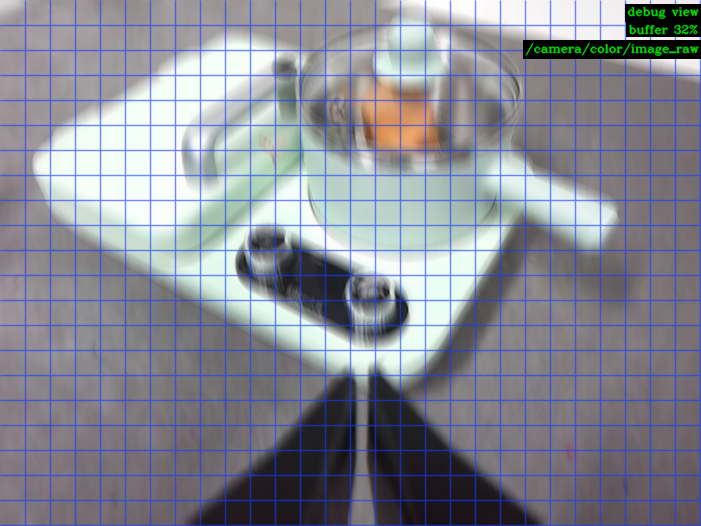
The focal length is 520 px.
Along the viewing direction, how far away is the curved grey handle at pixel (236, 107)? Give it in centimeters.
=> Relative to the camera, the curved grey handle at pixel (236, 107) sits at a depth of 39.1 cm.
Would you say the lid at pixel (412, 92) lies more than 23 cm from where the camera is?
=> yes
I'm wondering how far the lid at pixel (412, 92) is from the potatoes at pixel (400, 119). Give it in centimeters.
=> distance from the potatoes at pixel (400, 119) to the lid at pixel (412, 92) is roughly 1.9 cm
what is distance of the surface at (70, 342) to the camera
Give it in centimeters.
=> Along the camera's viewing axis, the surface at (70, 342) is 41.0 cm out.
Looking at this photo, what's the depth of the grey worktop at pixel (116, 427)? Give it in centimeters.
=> The grey worktop at pixel (116, 427) sits 36.3 cm from the camera.
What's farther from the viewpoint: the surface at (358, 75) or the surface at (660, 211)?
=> Of the surface at (358, 75) and the surface at (660, 211), the one sitting further away is the surface at (660, 211).
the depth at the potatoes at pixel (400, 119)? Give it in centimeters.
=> The depth of the potatoes at pixel (400, 119) is 36.0 cm.
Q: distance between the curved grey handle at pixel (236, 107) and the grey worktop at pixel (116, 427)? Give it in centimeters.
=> The actual distance between the curved grey handle at pixel (236, 107) and the grey worktop at pixel (116, 427) is close to 24.1 cm.
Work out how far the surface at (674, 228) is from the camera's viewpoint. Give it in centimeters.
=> The surface at (674, 228) sits 46.7 cm from the camera.
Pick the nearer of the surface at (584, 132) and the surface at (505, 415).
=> Of the surface at (584, 132) and the surface at (505, 415), the one in front from the camera's view is the surface at (505, 415).
